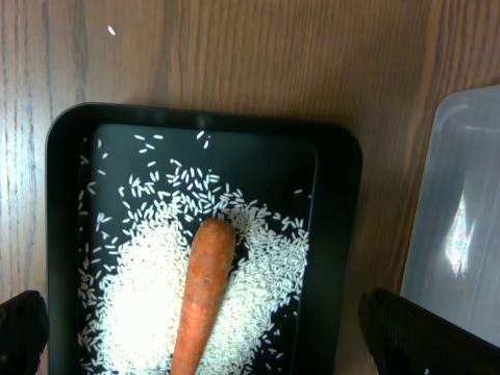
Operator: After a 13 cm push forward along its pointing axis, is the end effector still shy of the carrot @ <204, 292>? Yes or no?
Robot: no
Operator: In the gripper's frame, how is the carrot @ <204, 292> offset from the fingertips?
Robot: 0.002 m right, then 0.087 m down, then 0.098 m forward
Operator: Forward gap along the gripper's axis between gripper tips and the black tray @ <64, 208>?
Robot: 0.108 m
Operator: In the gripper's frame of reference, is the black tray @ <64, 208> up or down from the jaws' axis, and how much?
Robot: 0.030 m down
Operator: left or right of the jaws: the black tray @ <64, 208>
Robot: left
